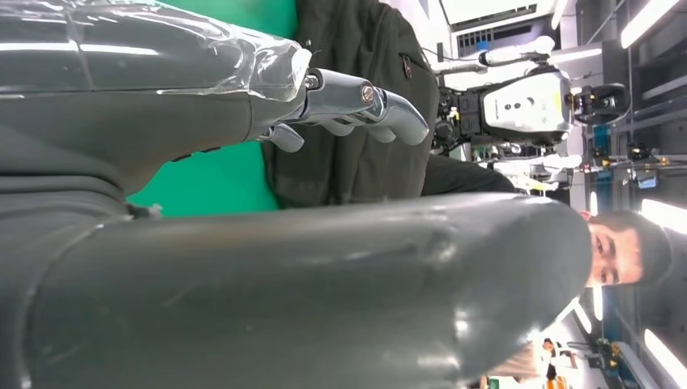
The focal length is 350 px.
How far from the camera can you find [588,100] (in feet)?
5.062

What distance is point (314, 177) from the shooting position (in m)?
0.444

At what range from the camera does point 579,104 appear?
1.555 m

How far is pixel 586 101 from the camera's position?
1.546 m

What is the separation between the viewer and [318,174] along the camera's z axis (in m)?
0.444

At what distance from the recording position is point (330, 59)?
1.545 ft
